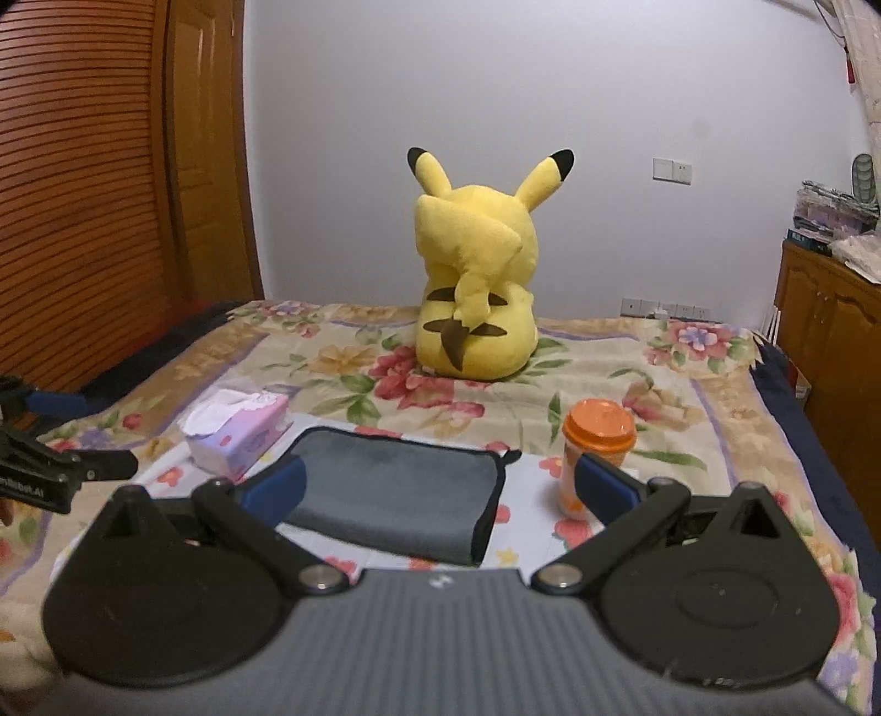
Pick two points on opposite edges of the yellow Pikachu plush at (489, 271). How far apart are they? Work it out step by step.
Physical span: about 36.1 cm
Endpoints: (488, 380), (490, 188)
Span in the image = sqrt((490 - 488)^2 + (380 - 188)^2) = 192 px
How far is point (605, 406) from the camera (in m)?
0.420
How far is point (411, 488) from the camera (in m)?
0.484
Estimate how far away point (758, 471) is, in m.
0.487
